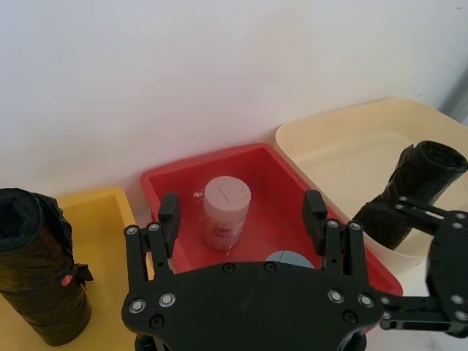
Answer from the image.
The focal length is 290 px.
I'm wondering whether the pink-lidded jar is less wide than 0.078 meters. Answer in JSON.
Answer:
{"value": true}
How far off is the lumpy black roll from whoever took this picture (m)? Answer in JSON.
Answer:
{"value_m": 0.182}
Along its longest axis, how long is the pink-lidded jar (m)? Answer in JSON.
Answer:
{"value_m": 0.090}
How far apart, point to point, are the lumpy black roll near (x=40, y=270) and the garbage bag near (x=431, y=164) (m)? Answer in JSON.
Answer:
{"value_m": 0.320}
